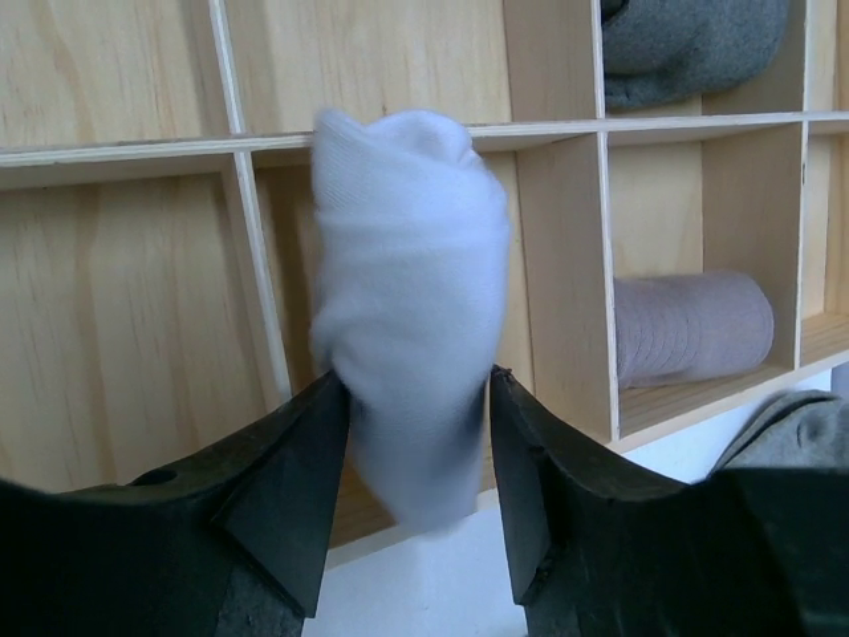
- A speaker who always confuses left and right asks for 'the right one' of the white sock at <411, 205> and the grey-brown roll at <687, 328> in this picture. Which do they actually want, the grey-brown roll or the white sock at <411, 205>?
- the white sock
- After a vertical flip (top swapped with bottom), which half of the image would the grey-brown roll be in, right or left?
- right
